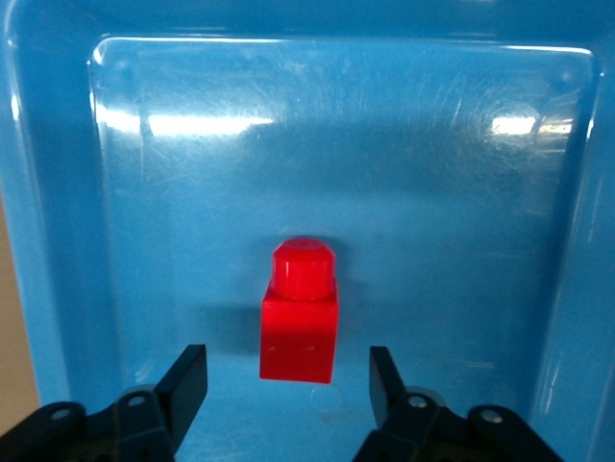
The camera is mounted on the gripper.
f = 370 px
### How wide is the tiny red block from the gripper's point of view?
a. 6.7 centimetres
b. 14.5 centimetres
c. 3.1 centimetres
c. 3.1 centimetres

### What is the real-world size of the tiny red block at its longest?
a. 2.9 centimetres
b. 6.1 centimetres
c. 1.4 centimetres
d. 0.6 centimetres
b. 6.1 centimetres

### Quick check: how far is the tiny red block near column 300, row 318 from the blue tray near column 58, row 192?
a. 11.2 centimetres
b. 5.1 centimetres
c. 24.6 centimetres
a. 11.2 centimetres

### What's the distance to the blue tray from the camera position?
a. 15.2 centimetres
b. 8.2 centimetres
a. 15.2 centimetres

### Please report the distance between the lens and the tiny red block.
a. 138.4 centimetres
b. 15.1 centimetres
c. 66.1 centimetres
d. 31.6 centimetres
b. 15.1 centimetres

